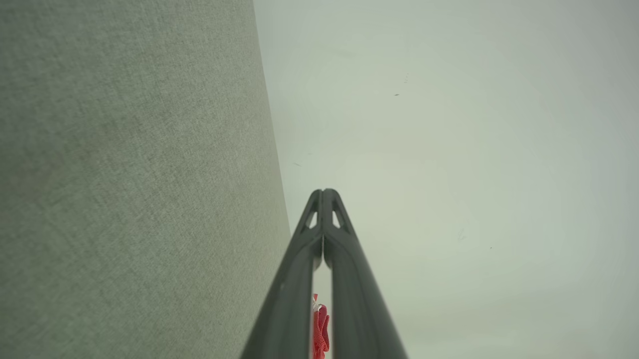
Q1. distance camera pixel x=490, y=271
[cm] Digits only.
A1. 66.2

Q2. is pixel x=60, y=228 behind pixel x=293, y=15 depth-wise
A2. no

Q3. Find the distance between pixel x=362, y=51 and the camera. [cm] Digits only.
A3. 45.1

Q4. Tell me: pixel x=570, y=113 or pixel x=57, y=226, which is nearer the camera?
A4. pixel x=57, y=226

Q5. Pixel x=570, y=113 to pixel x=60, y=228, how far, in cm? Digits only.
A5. 75.7

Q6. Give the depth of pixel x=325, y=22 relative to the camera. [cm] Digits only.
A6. 43.4

